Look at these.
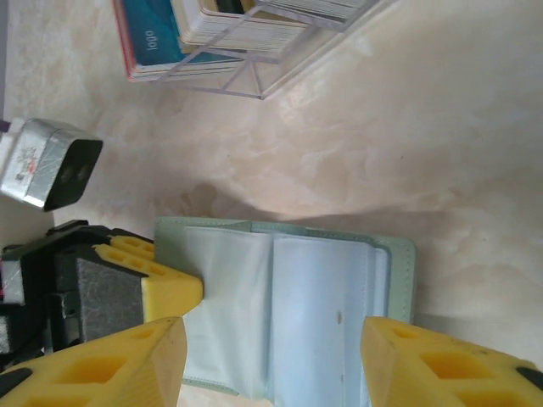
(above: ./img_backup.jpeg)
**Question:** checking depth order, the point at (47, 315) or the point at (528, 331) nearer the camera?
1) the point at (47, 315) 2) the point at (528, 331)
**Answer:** 2

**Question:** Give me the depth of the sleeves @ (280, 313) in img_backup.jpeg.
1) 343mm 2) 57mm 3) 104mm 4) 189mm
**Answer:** 4

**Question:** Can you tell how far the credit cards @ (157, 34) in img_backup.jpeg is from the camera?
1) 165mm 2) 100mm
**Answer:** 1

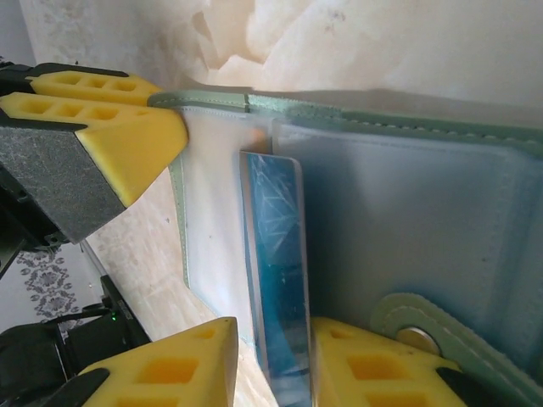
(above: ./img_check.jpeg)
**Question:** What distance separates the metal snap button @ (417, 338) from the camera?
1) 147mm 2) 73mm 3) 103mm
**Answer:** 2

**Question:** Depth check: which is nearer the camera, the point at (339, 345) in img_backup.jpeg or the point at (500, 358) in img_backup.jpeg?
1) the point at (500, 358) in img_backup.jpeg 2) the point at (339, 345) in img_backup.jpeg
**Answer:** 1

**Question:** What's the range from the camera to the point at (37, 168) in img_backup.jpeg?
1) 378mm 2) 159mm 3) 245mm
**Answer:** 2

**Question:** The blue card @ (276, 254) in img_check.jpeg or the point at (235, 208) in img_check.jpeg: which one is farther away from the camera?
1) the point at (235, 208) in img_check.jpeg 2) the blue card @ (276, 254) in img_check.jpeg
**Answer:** 1

